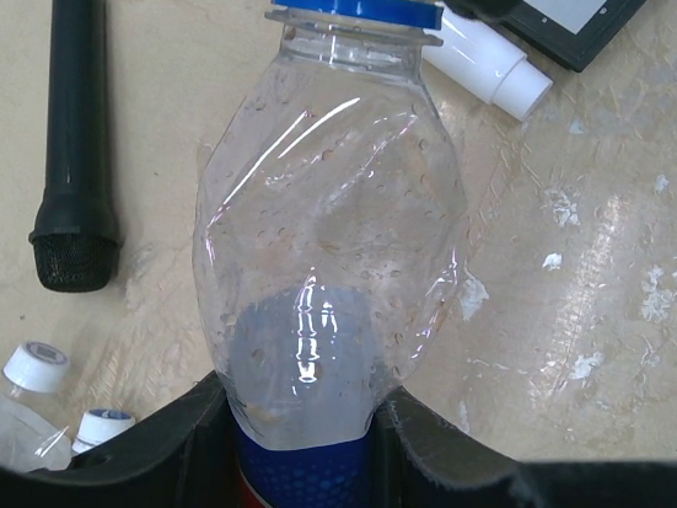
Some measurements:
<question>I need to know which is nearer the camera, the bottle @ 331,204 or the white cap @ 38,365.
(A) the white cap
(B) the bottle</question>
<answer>(B) the bottle</answer>
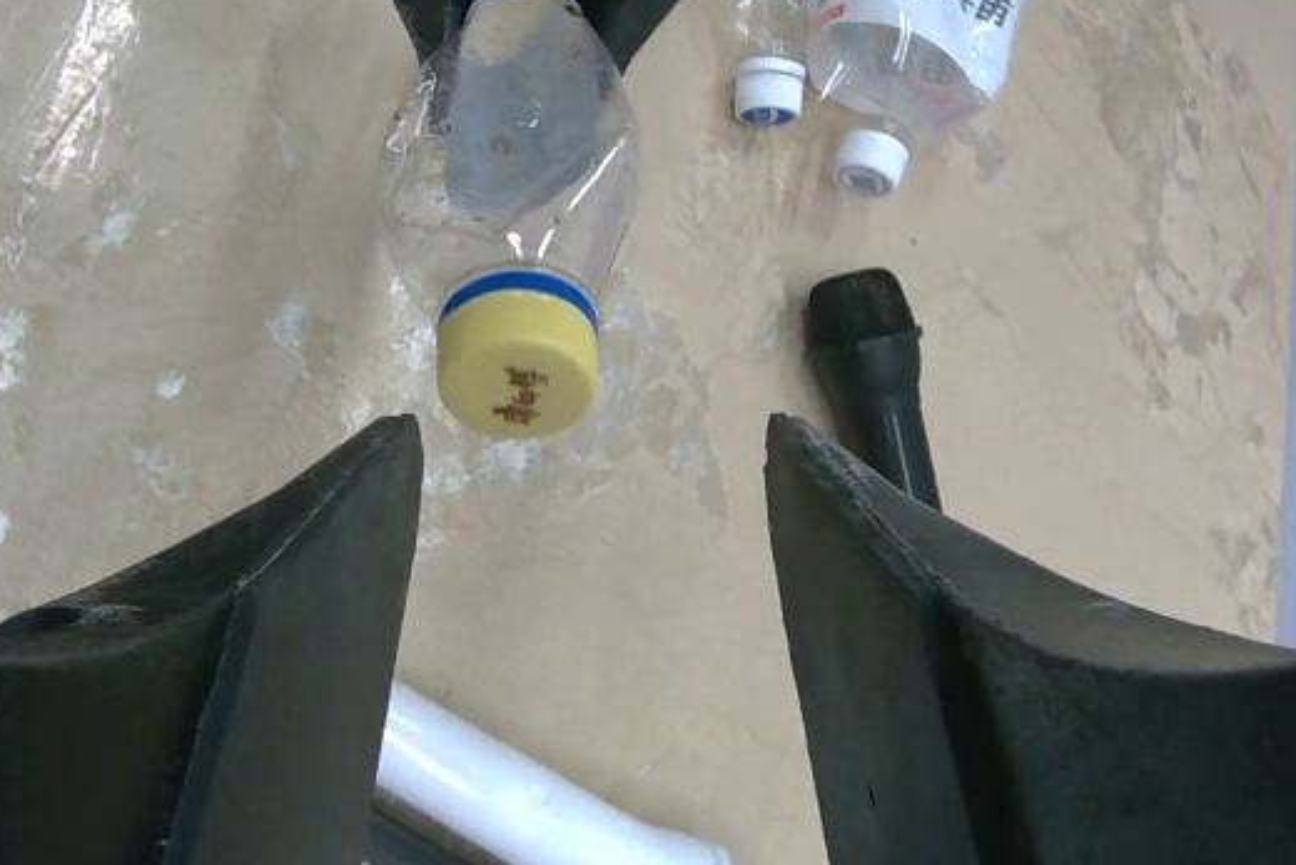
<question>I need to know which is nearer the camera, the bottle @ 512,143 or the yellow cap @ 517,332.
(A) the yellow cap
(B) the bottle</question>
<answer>(A) the yellow cap</answer>
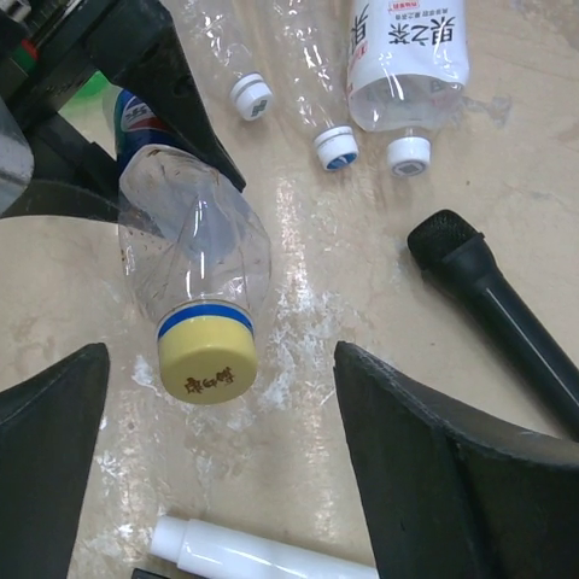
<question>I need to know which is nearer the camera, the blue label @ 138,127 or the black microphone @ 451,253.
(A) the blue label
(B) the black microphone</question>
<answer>(A) the blue label</answer>
